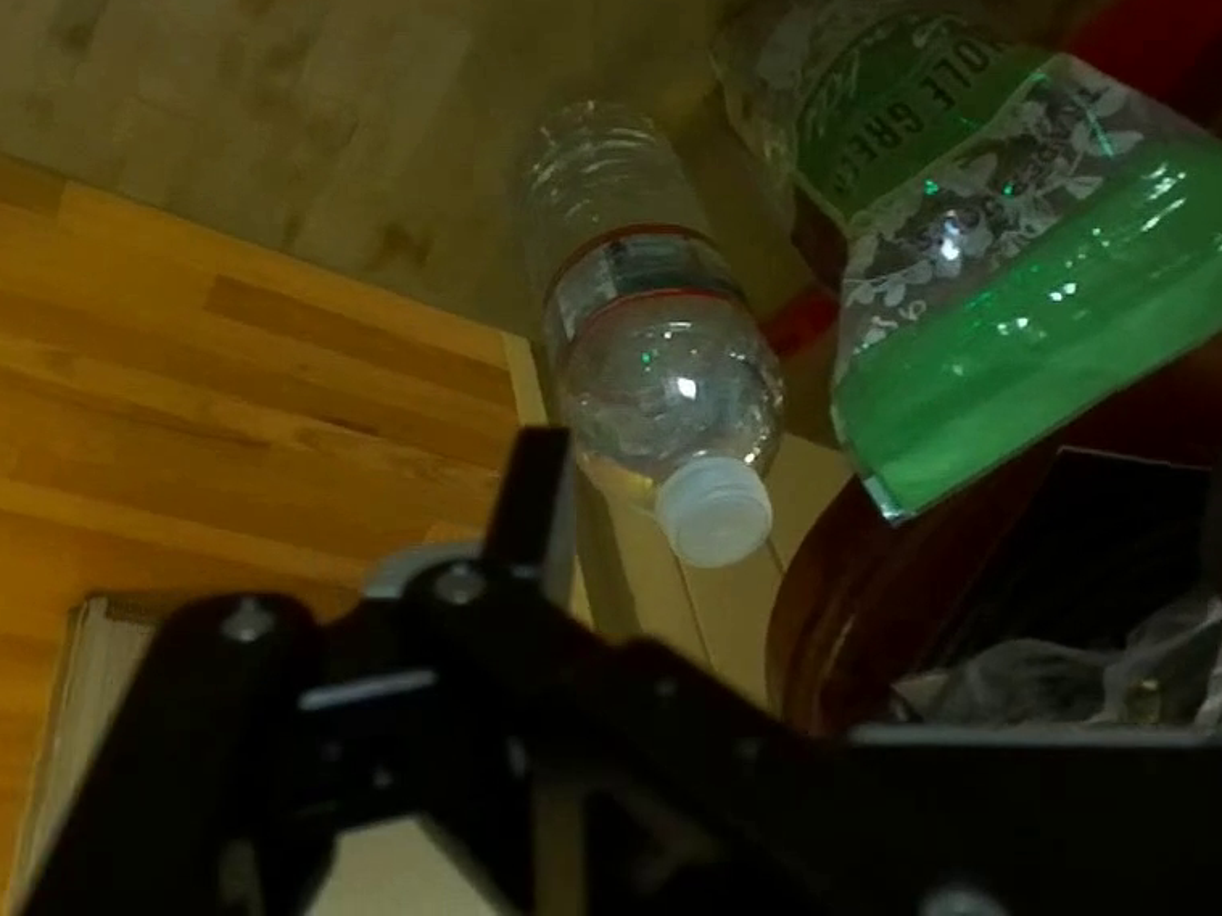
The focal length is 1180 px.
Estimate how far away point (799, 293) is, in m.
0.508
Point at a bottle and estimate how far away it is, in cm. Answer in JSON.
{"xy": [657, 350], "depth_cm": 31.4}
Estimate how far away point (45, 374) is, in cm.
145.2
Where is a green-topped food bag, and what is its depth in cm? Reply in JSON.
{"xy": [1065, 229], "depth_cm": 28.5}
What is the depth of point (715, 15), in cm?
42.6
